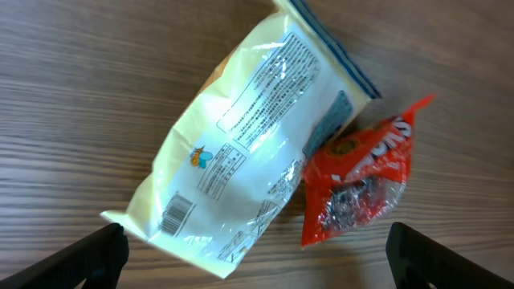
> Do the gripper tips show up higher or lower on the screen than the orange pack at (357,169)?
Lower
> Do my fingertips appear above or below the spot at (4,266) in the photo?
Above
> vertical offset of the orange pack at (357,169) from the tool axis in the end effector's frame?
Down by 37 mm
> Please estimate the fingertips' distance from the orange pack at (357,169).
Roughly 138 mm
